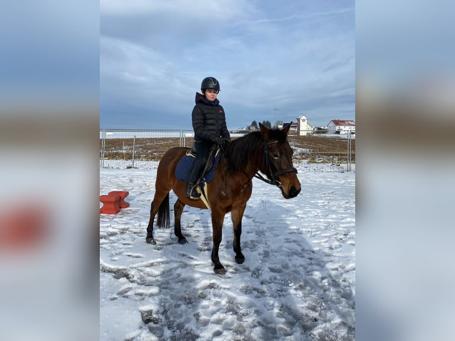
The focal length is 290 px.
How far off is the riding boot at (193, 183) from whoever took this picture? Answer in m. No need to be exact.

3.40 meters.

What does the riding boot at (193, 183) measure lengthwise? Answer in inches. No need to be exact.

17 inches.

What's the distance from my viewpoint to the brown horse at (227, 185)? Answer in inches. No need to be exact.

125 inches.

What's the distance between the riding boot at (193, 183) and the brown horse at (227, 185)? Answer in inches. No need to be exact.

18 inches.

